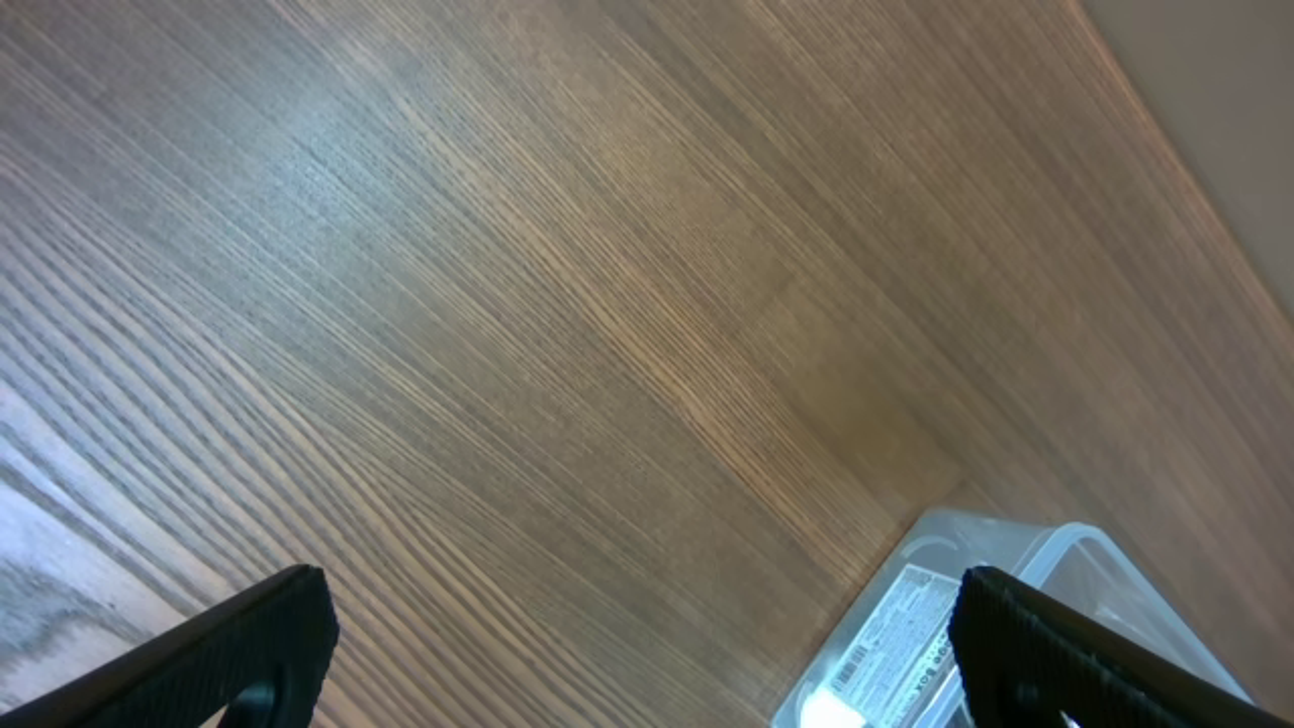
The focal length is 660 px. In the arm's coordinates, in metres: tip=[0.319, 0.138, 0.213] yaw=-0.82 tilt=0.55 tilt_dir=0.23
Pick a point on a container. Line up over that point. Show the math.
Container: pixel (878, 680)
Where the gripper would land: (504, 442)
Error right in the image ~ 0.171 m
Error up in the image ~ -0.112 m
Image right, in the arm's axes = (cos(yaw), sin(yaw)) = (cos(-0.82), sin(-0.82)) = (0.682, -0.731)
Image up, in the arm's axes = (-sin(yaw), cos(yaw)) = (0.731, 0.682)
Move = error right * image right + error up * image up = 0.171 * (0.682, -0.731) + (-0.112) * (0.731, 0.682) = (0.035, -0.201) m
Goal = tip + move = (0.319, 0.138) + (0.035, -0.201) = (0.354, -0.063) m
Length of the move = sqrt(0.035**2 + (-0.201)**2) = 0.204 m
Lined up before the move (within 0.02 m)? 0.204 >= 0.02, so no
